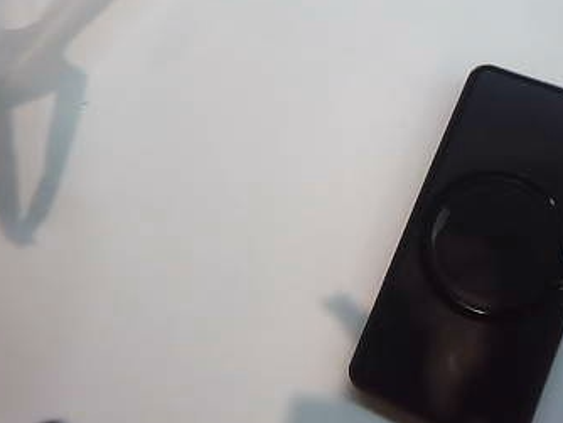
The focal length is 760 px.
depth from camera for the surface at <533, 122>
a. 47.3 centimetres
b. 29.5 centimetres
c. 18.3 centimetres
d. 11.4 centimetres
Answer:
b. 29.5 centimetres
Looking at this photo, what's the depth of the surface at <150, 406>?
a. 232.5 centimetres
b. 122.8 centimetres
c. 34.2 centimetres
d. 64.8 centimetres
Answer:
c. 34.2 centimetres
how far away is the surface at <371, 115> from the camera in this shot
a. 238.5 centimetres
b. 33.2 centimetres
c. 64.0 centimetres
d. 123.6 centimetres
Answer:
b. 33.2 centimetres
